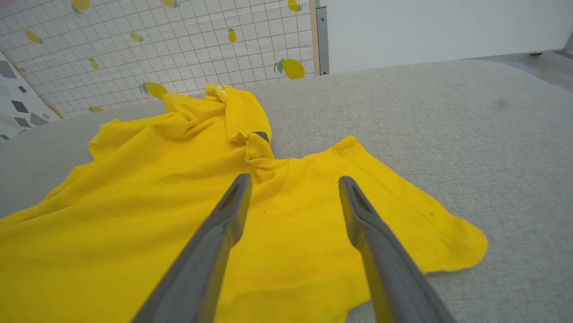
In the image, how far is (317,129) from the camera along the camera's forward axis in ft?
0.818

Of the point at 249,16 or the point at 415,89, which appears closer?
the point at 415,89

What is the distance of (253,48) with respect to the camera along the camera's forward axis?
0.801 m

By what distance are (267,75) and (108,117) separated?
602 millimetres

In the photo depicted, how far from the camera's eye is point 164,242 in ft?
0.585

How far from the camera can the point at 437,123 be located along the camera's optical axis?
0.767 ft

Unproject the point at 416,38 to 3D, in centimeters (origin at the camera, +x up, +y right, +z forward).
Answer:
(51.9, 56.1, 92.3)

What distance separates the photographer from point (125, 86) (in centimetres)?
90.7

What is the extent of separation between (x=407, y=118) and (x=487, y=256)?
0.497 feet

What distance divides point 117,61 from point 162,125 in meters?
0.849

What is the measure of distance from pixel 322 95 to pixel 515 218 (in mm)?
238

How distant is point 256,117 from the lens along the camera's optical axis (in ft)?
0.862

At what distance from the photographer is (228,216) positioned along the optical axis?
7.6cm

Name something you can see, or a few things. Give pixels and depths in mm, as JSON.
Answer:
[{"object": "plain white board", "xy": [425, 27], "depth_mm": 896}]

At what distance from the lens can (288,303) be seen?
13.8 centimetres

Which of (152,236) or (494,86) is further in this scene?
(494,86)

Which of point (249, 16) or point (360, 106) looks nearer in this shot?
point (360, 106)

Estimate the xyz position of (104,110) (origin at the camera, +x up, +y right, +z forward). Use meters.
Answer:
(0.227, -0.829, 0.982)
